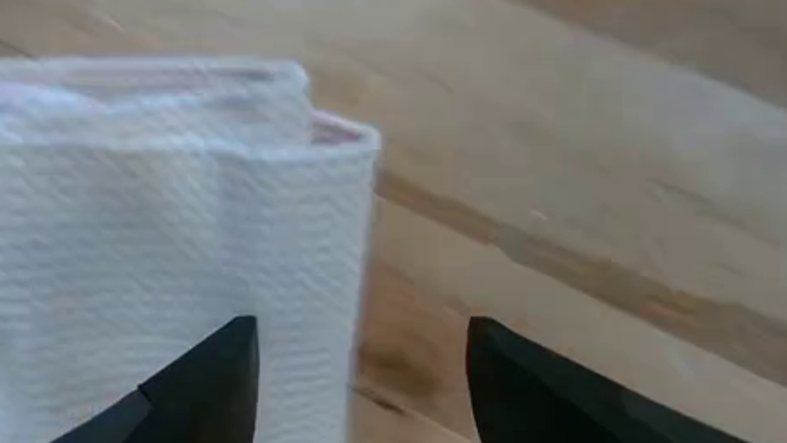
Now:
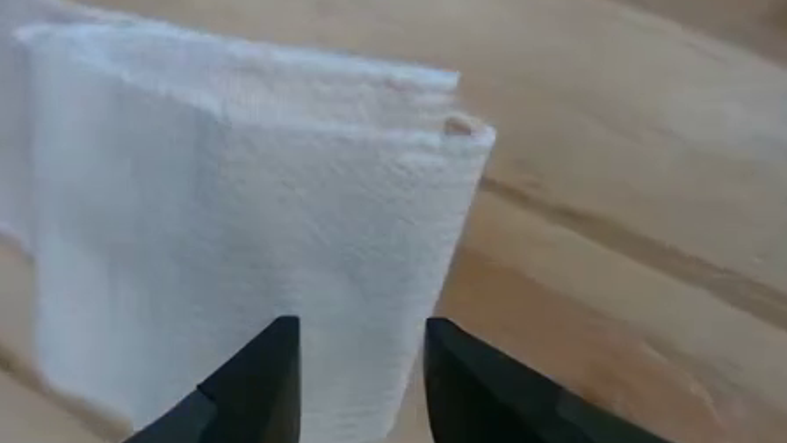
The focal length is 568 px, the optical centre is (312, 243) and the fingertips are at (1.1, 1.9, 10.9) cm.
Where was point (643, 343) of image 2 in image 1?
[444, 303]
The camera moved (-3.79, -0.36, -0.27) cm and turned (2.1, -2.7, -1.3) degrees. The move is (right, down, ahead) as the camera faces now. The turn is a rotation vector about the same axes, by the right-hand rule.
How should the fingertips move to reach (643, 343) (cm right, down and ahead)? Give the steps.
Match in image 1: (444, 303)
Lens distortion: small
With the camera's turn undone = (444, 303) rotated by (-2.1, 2.7, 1.3) degrees = (472, 328)
Shift in x = 472 - 643 = -171 px
Pixels from centre = 472 - 312 = 160 px
Depth = (focal length * move right - pixels from centre * move ahead) / shift = (568 * (-3.79) - 160 * (-0.27)) / (-171) = (-2152.72 - (-43.2)) / (-171) = -2109.52 / (-171) = 12.3 cm
Right of the camera = (x - centre x) * depth / focal length = (643 - 312) * 12.3 / 568 = 7.2 cm
Down from the camera = (y - centre y) * depth / focal length = (343 - 243) * 12.3 / 568 = 2.2 cm
Offset = (right, down, depth) - fingertips = (7.2, 2.2, 12.3) - (1.1, 1.9, 10.9) = (6.1, 0.3, 1.4) cm
Would closing now pinch that exact spot? no
